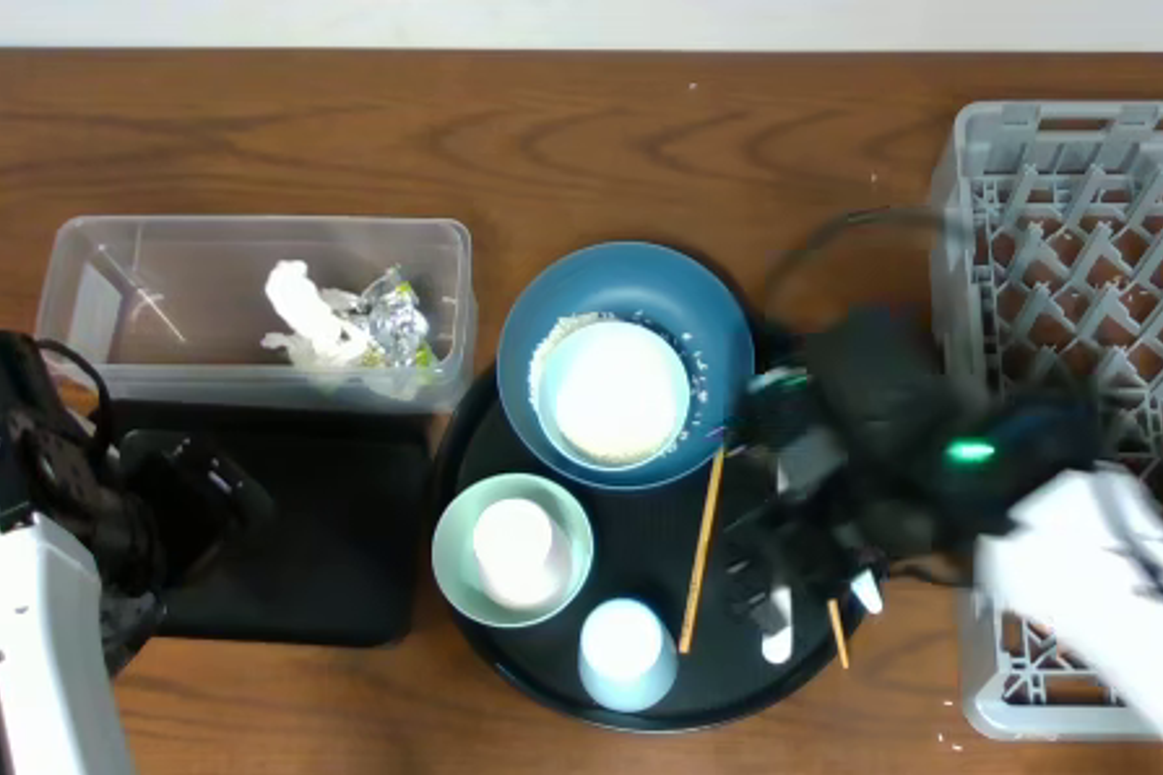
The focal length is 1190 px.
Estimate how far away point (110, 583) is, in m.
0.613
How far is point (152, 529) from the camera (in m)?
0.628
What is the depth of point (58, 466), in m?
0.505
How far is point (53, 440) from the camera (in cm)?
51.6
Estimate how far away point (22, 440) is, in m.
0.497
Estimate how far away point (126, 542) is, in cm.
59.8
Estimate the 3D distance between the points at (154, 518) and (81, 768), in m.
0.237
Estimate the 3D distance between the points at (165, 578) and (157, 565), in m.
0.019
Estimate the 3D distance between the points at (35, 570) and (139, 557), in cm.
15.5
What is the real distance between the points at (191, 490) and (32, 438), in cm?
16.2
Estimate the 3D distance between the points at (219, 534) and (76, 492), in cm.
15.1
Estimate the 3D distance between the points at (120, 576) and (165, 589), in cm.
4.5
